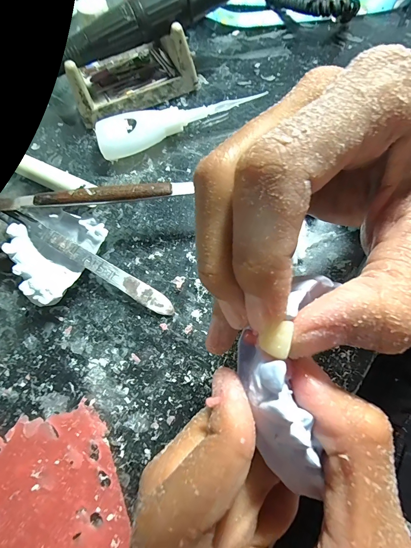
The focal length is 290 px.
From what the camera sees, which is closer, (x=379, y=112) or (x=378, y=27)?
(x=379, y=112)

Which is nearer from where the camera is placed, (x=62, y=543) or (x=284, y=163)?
(x=284, y=163)

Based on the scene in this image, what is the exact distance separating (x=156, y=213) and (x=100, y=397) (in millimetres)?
123

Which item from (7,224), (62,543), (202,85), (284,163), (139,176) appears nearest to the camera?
(284,163)

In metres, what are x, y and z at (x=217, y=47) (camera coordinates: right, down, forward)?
(0.011, -0.207, 0.262)

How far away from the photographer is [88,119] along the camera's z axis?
0.752 ft

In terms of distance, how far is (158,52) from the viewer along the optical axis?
247mm

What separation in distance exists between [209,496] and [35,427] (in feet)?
0.454

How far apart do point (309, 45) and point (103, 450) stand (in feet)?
1.129

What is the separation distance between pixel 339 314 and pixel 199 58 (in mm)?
279

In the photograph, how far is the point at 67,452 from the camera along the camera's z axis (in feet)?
0.499

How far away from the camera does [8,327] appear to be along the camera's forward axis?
0.598 ft

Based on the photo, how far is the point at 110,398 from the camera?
163 mm

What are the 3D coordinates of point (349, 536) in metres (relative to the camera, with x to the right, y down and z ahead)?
(0.033, 0.060, 0.066)

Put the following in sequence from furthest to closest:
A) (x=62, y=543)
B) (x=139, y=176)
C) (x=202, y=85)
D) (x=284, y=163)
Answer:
(x=202, y=85) > (x=139, y=176) > (x=62, y=543) > (x=284, y=163)

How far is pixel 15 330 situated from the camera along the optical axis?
0.181 metres

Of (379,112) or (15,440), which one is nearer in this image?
(379,112)

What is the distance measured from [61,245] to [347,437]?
0.570 feet

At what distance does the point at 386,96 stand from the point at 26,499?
22.0 centimetres

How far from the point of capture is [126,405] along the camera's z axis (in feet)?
0.532

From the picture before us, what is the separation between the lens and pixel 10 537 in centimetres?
14.2

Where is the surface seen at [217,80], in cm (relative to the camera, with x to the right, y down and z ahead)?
(1.1, -16.7, 24.9)

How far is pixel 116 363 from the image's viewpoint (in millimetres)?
170
